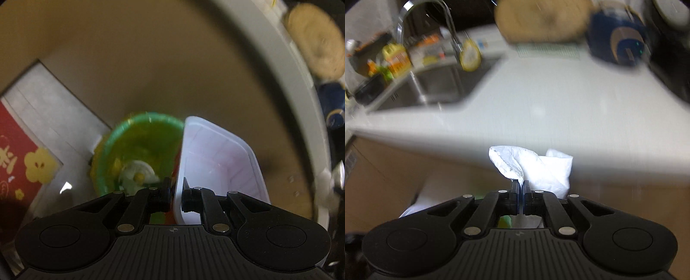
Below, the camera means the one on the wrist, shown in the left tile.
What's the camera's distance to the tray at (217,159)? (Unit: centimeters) The distance between the lens and the tray at (217,159) is 25 centimeters.
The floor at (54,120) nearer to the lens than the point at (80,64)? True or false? False
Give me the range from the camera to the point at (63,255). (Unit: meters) From where the picture was taken, the point at (63,255) is about 0.04 meters away.
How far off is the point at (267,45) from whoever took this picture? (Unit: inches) The camera sees the point at (267,45) at a depth of 8 inches.
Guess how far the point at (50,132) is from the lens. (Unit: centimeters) The camera sees the point at (50,132) at a depth of 61 centimeters.
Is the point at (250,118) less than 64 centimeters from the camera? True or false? True
